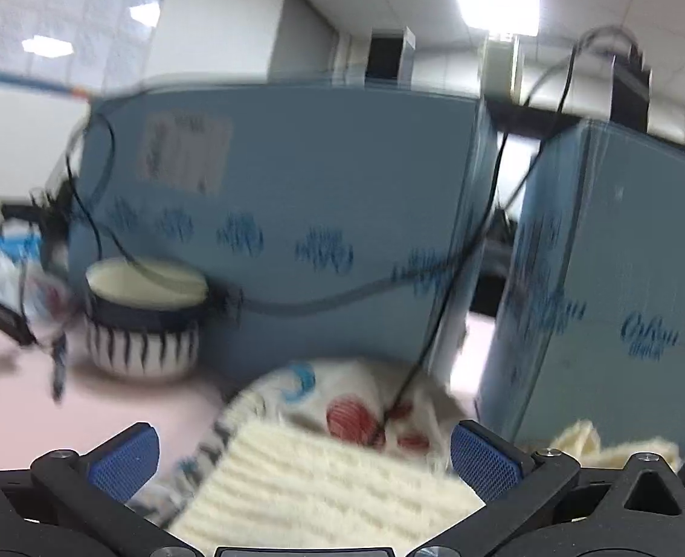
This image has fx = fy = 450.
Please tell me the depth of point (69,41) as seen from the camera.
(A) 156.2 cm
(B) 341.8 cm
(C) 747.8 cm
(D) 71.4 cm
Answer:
(A)
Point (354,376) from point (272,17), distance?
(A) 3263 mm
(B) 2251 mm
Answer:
(A)
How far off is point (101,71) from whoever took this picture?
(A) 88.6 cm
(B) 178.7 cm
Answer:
(B)
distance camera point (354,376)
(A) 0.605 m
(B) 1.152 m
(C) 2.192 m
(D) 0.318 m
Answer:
(D)
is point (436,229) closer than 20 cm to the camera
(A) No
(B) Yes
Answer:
(A)
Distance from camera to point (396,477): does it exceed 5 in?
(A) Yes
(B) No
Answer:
(A)
